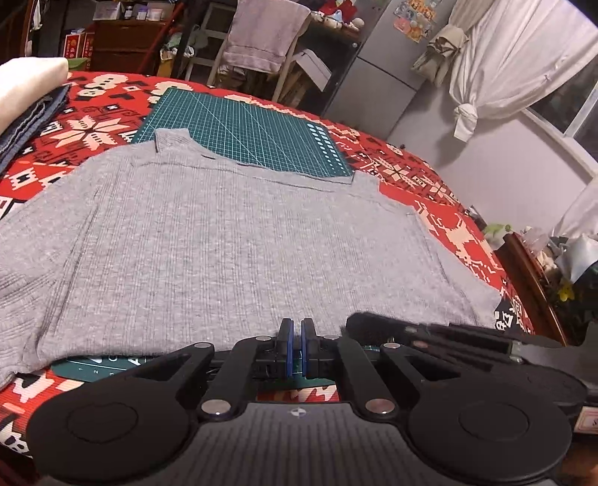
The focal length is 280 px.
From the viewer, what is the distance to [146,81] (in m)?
0.35

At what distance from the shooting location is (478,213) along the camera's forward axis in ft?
3.79

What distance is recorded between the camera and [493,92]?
926 mm

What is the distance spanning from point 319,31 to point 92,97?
4.741ft

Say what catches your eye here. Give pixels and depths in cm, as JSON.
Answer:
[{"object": "green cutting mat", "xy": [243, 126], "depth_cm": 34.7}, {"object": "red patterned bed cover", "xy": [448, 232], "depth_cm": 40.7}]

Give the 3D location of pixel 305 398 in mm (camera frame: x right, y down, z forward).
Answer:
(4, 86, 158)

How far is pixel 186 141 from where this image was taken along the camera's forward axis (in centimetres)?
24.6

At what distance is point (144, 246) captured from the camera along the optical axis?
16.7 cm

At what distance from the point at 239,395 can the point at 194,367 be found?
0.02m

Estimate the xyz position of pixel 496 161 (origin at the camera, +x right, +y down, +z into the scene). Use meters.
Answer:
(0.976, -0.487, 1.053)

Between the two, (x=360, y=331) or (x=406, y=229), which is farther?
(x=406, y=229)

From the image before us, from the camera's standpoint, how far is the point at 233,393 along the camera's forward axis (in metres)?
0.07

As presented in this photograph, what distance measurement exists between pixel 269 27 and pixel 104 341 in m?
1.20

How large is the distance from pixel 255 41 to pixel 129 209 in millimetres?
1097

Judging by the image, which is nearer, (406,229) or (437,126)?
(406,229)

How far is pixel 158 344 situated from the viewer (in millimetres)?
133

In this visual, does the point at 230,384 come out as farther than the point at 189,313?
No

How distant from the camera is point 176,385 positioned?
0.07 meters
